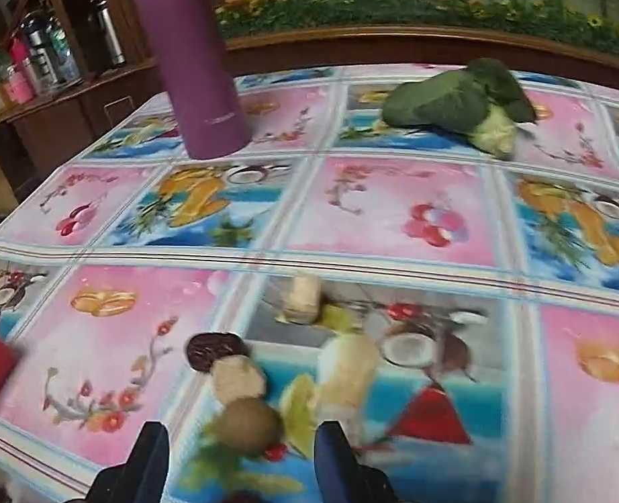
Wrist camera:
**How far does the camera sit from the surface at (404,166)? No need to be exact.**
About 0.31 metres from the camera.

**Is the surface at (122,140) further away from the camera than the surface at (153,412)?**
Yes.

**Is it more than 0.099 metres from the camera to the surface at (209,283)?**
Yes.

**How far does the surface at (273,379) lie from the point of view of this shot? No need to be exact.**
Around 0.17 metres.

